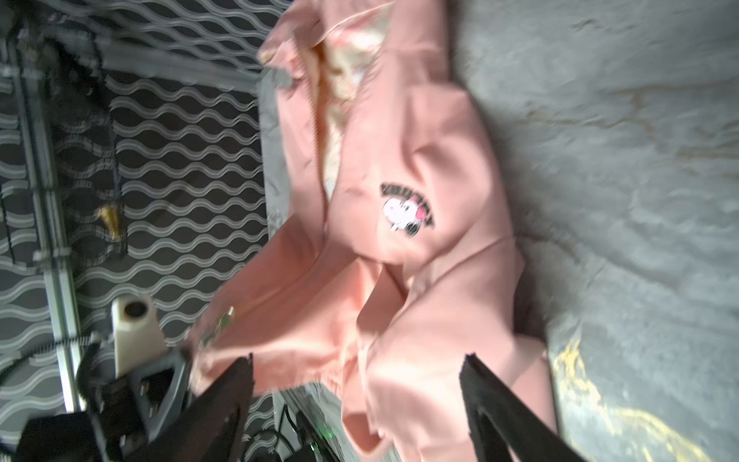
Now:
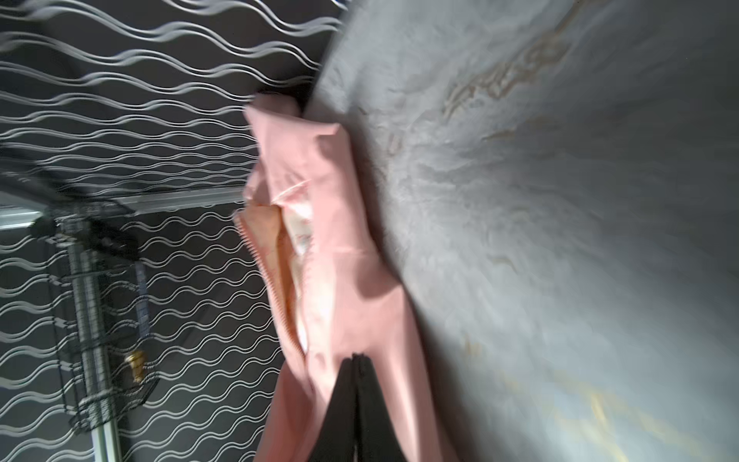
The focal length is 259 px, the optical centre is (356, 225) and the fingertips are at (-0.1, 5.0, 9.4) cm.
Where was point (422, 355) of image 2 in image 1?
[488, 140]
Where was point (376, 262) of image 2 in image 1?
[447, 69]
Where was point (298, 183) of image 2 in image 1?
[365, 10]
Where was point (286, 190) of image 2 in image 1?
[348, 18]
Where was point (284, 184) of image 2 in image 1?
[348, 12]
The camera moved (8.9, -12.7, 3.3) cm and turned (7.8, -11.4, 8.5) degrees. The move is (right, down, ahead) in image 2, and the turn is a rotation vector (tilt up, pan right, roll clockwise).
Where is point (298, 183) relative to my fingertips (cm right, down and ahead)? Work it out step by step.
In image 1: (365, 10)
Lens distortion: small, but non-square pixels can throw off triangulation
Depth ~ 22.7 cm
Right of the camera ~ -5.1 cm
Down from the camera ~ -3.5 cm
From the fingertips = (right, down, depth) - fingertips = (-5.1, -3.5, 22.7) - (-0.1, 5.0, 9.4) = (-5.0, -8.5, 13.3) cm
Between the fingers? no
